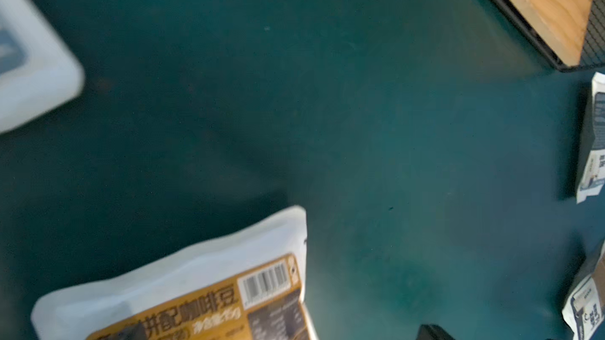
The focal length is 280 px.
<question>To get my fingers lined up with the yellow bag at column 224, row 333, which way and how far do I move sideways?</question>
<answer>left by 2.2 centimetres</answer>
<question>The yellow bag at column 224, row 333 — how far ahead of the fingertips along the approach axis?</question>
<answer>0.6 centimetres</answer>
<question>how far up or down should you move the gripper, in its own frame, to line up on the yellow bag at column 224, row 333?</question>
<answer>down by 1.3 centimetres</answer>
